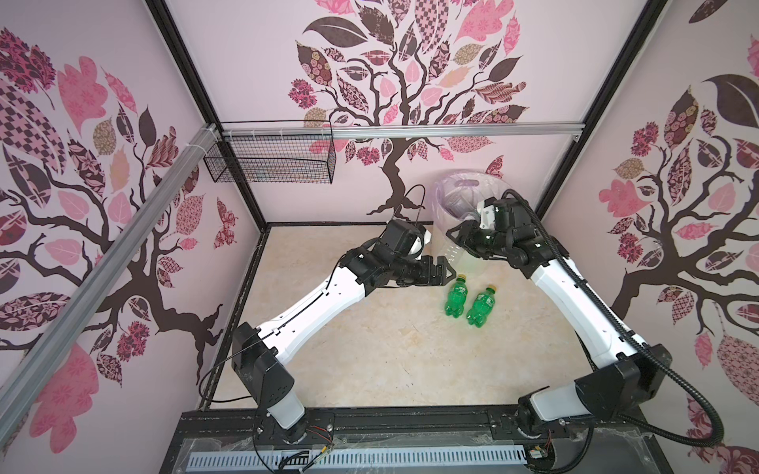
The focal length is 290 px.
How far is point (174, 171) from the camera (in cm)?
73.7
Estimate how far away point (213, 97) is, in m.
0.862
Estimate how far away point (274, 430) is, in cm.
73.8
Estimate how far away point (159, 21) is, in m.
0.691
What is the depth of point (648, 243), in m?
0.743
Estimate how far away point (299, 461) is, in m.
0.729
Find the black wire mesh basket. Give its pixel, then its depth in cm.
(295, 147), 95.0 cm
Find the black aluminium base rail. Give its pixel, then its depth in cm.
(633, 431), 74.1 cm
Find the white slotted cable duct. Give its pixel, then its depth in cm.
(382, 458), 71.1 cm
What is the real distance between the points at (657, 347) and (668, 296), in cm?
39.7
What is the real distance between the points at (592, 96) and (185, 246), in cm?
129.4
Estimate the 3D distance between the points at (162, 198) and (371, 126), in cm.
62.1
